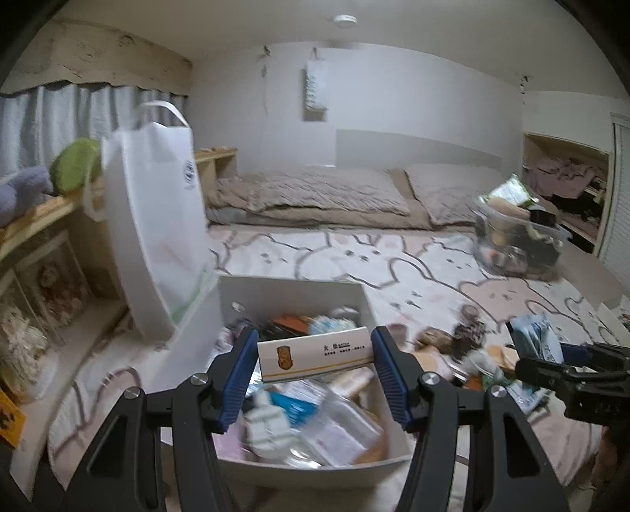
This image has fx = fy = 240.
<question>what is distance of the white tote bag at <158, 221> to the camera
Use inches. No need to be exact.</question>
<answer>13 inches</answer>
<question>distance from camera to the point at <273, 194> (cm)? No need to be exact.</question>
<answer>91 centimeters</answer>
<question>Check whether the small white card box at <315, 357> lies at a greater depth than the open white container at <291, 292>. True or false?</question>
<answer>false</answer>
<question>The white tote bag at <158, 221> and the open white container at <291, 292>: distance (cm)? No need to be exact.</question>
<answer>26 centimeters</answer>
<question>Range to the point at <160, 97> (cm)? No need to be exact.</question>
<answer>77 centimeters</answer>
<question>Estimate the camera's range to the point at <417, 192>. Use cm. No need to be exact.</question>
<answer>106 centimeters</answer>
